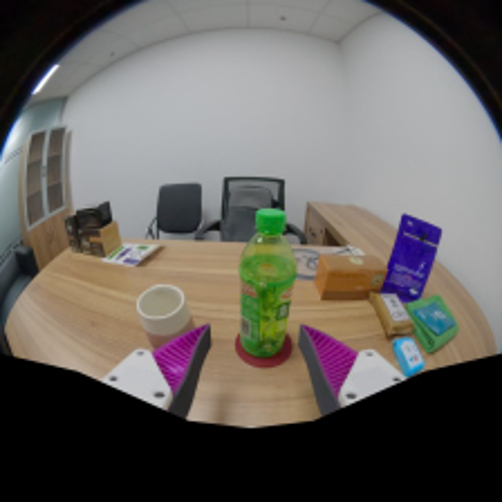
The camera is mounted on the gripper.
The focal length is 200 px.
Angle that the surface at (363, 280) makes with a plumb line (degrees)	3
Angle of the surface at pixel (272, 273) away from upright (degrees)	22
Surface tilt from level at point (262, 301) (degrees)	90
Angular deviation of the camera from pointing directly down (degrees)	64
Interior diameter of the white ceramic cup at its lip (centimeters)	6.8
